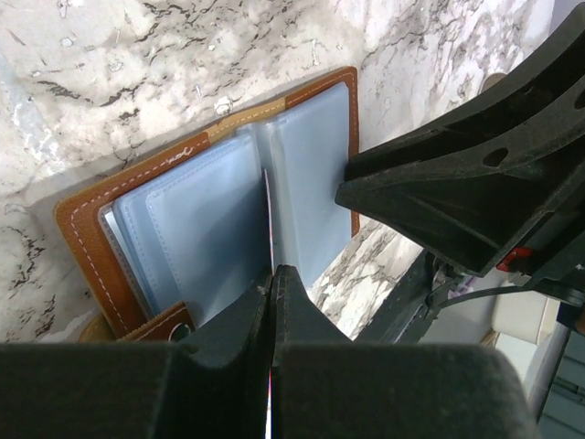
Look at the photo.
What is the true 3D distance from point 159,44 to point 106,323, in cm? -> roughly 9.6 cm
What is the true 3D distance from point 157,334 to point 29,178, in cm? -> roughly 6.2 cm
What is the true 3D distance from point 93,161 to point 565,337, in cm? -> roughly 289.1 cm
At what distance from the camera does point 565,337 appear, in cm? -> roughly 233.9 cm
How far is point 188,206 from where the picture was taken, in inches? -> roughly 5.4 in
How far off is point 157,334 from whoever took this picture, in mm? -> roughly 134 mm
